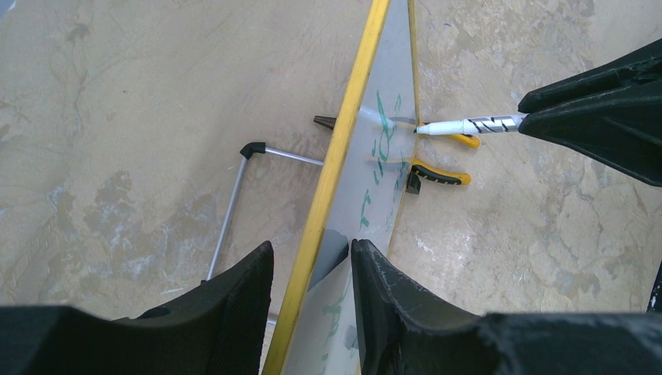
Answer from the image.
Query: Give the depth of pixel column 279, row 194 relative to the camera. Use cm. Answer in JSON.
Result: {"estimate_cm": 32.1}
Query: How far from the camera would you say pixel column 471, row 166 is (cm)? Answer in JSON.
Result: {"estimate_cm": 34.0}
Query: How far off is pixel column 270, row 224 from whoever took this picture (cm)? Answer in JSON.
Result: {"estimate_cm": 31.6}
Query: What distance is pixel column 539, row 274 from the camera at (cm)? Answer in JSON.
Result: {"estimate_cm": 33.0}
